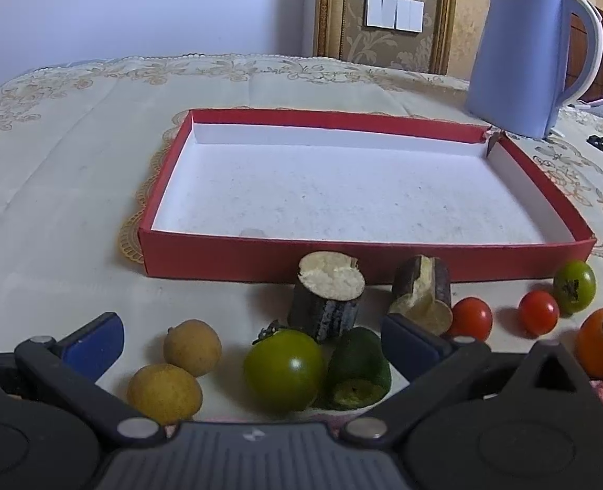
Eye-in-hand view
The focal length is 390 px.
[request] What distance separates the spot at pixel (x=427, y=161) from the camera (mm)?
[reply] Maybe 362 millimetres.
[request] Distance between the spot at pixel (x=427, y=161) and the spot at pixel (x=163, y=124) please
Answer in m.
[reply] Best guess: 0.28 metres.
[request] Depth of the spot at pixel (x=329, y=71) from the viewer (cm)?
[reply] Close to 63 centimetres.
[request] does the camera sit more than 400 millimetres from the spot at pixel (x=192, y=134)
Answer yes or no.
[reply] No
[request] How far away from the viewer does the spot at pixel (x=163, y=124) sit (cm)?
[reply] 39 centimetres or so.
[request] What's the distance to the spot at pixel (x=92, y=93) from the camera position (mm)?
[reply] Looks like 466 millimetres.
